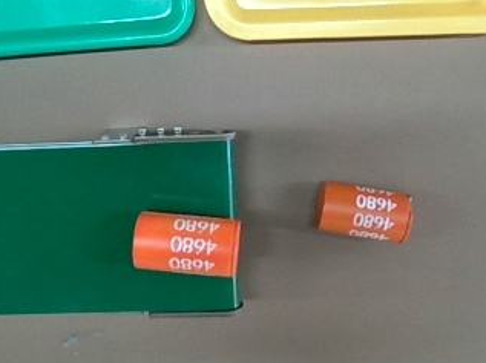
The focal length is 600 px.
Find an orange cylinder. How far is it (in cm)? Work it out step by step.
Location: (186, 244)
Endpoints: (134, 239), (238, 248)
Span in pixels = sqrt((238 - 134)**2 + (248 - 239)**2) = 104 px
Physical span ~ 8.3 cm
Distance = focal length * physical span / span in pixels = 600 * 8.3 / 104 = 47.9 cm
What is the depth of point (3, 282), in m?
0.515
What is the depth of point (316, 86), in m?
0.526
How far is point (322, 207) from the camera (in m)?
0.524
